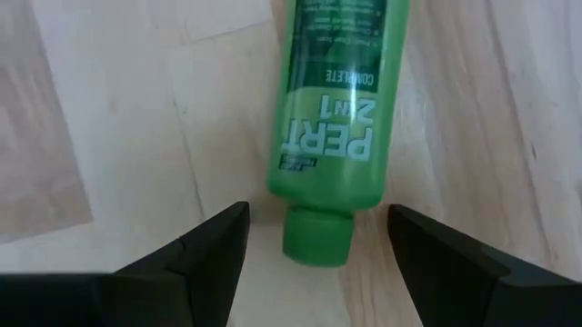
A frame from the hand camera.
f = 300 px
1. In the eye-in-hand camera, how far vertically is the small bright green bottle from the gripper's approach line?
1.5 in up
